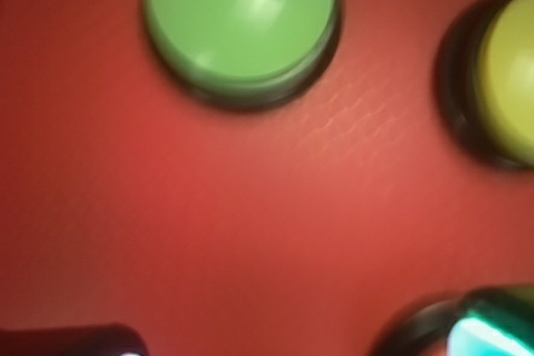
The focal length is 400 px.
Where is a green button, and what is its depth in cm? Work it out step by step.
Position in the image: (243, 5)
Opposite edges: (145, 7), (337, 7)
Apparent size = 337 - 145 = 192 px
Real size ≈ 7.5 cm
Distance from the camera = focal length * real size / apparent size = 400 * 7.5 / 192 = 15.6 cm
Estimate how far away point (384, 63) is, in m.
0.191
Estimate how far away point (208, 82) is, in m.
0.159
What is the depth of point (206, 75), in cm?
15.4
